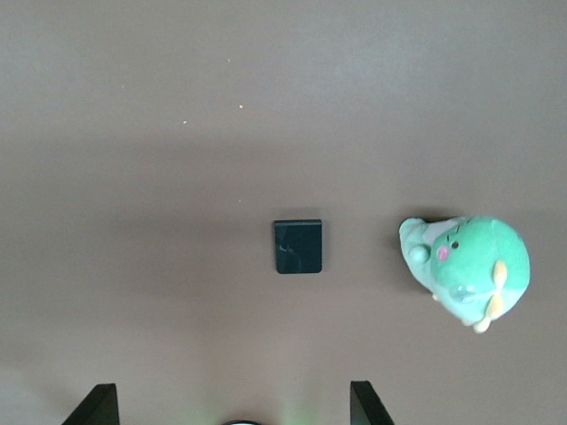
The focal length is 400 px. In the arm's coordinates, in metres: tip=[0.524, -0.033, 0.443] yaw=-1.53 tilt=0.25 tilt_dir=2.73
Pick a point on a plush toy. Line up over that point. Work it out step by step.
Plush toy: at (472, 260)
Where the gripper would land: (283, 185)
Gap right in the image ≈ 0.212 m
Gap up in the image ≈ -0.047 m
Image right, in the arm's axes = (cos(yaw), sin(yaw)) = (cos(-1.53), sin(-1.53)) = (0.041, -0.999)
Image up, in the arm's axes = (-sin(yaw), cos(yaw)) = (0.999, 0.041)
Move = gap right × image right + gap up × image up = 0.212 × (0.041, -0.999) + (-0.047) × (0.999, 0.041) = (-0.038, -0.214) m
Goal = tip + move = (0.524, -0.033) + (-0.038, -0.214) = (0.486, -0.247) m
Length of the move = √((-0.038)² + (-0.214)²) = 0.217 m
Lined up before the move (within 0.02 m)? 0.217 ≥ 0.02, so no
